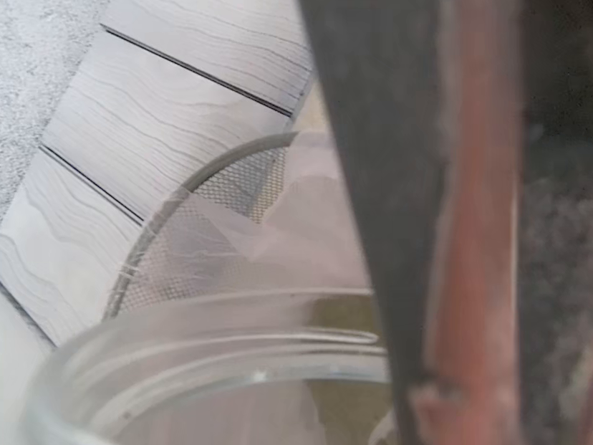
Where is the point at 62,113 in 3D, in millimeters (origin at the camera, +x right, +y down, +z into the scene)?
(-224, -95, 489)

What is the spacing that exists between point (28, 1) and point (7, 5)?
18mm

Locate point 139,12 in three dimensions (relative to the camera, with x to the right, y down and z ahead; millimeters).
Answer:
(-155, -193, 516)

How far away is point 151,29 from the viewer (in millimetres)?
526

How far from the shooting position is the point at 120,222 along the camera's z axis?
1.780 ft

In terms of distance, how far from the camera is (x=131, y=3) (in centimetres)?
51.0

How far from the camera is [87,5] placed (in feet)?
1.60

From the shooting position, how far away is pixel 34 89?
18.48 inches

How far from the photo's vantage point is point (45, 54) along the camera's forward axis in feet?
1.54

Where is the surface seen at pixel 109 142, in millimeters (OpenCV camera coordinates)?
(-193, -74, 522)

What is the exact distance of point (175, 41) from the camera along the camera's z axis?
54.2cm

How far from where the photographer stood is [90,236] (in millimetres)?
527

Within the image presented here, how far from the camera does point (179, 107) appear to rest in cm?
55.9
